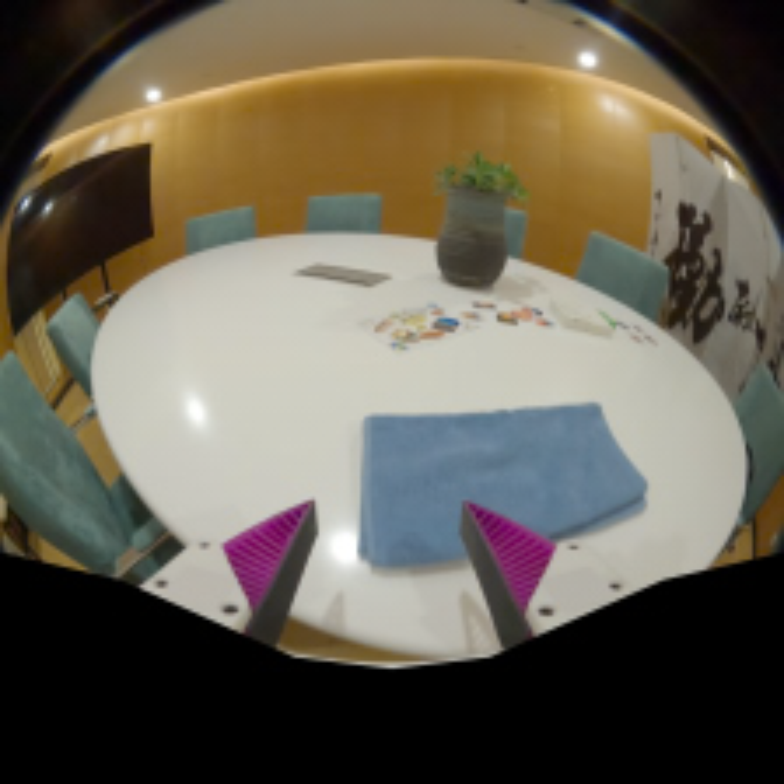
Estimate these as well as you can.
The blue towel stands 20 mm high.
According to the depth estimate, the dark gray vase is 700 mm from the camera.
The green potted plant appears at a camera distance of 700 mm.
